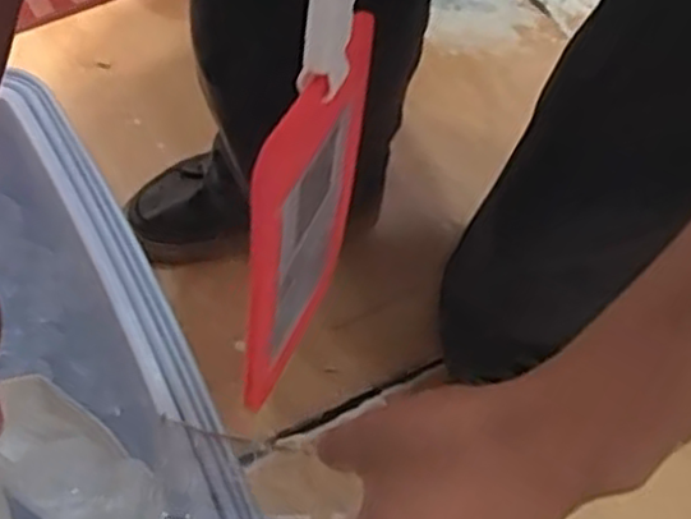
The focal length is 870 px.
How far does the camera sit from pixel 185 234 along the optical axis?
830mm

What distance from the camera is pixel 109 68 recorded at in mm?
970

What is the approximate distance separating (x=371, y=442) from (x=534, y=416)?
70 millimetres

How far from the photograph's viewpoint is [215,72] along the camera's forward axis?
2.082 feet

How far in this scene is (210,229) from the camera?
0.84 m

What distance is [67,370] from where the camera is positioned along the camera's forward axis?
582 mm

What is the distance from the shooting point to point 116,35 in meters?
1.01

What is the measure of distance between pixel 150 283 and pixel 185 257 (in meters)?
0.32

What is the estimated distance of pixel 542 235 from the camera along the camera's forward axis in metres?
0.59

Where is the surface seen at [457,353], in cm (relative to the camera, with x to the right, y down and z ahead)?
(9.4, 8.3, 79.9)

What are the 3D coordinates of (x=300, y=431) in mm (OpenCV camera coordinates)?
(-43, 153, 782)

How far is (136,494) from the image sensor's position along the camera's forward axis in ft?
1.47

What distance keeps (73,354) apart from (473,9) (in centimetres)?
74.5

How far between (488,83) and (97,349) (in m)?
0.66

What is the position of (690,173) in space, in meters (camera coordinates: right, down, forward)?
(0.178, -0.046, 0.505)

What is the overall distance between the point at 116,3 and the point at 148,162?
26.2cm

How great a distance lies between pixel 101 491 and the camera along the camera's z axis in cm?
44.4
